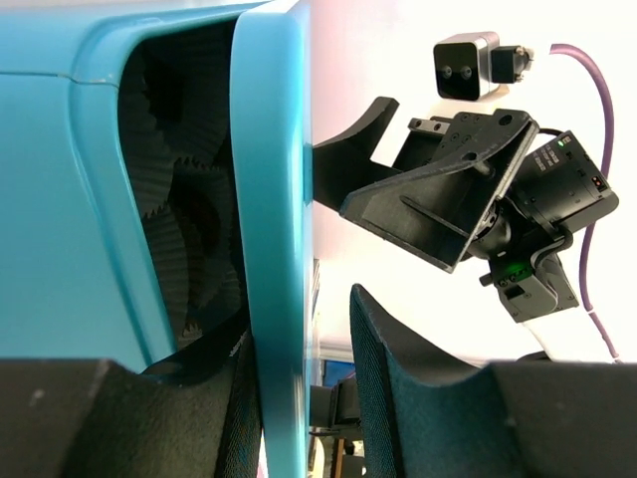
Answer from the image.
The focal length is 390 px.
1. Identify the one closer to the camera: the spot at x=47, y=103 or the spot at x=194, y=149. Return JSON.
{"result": "spot at x=47, y=103"}
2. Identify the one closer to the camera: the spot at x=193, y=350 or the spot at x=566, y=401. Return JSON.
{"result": "spot at x=566, y=401"}
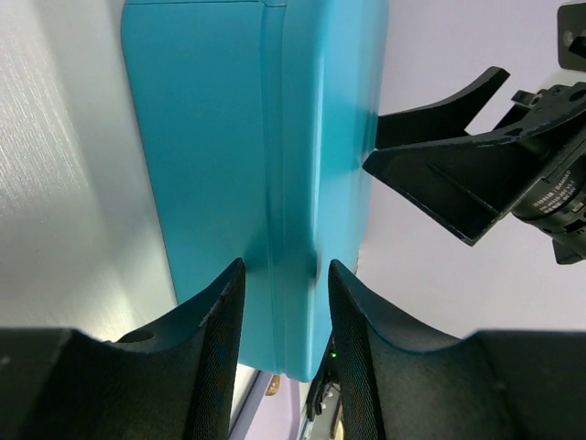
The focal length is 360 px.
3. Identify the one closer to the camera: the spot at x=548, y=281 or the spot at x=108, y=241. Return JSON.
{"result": "spot at x=108, y=241"}
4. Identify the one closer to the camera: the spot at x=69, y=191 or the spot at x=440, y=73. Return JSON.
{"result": "spot at x=69, y=191"}
